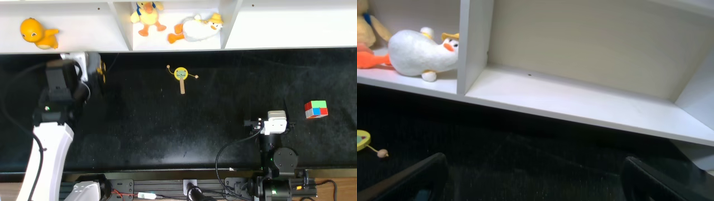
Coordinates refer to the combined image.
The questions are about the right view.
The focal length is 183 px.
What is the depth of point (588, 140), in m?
0.418
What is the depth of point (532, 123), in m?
0.437
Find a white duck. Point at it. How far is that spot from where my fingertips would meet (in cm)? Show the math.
Where the fingertips would meet: at (535, 158), depth ≈ 9.9 cm
White duck: at (418, 53), depth ≈ 28.9 cm
Ahead = object depth - fingertip depth = 28.9 - 9.9 = 19.0 cm
Right of the fingertips ≈ -18.5 cm
Down from the fingertips ≈ -10.9 cm
Straight-line distance = √(ahead² + right² + down²) = √(19.0² + (-18.5)² + (-10.9)²) = 28.7 cm
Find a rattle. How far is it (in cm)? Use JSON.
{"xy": [365, 139], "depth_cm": 27.4}
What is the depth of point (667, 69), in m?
0.472
